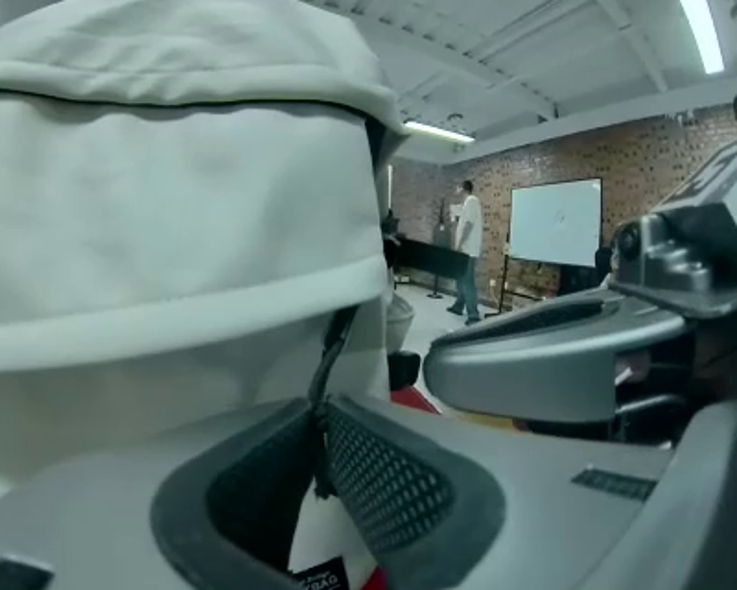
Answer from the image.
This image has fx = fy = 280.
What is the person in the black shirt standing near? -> The shirt is white, not black.
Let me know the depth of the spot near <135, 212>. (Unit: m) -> 0.080 m.
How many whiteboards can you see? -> There is one whiteboard.
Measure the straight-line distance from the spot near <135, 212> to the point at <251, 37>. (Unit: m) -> 0.123 m.
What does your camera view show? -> A large pale fabric item fills the left side above grey gripper parts, with a person standing in a brick-walled room in the background.
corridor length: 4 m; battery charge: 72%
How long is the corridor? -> The corridor is 4 m long.
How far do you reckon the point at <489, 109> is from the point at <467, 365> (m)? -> 4.826 m.
